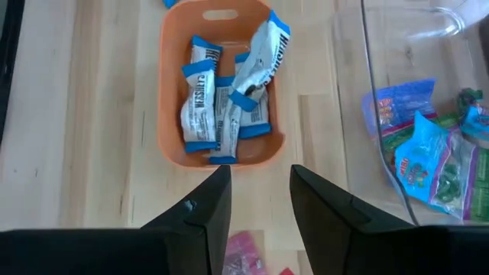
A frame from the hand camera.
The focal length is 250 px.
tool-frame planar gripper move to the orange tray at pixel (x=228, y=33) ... left 2.7cm / up 6.5cm
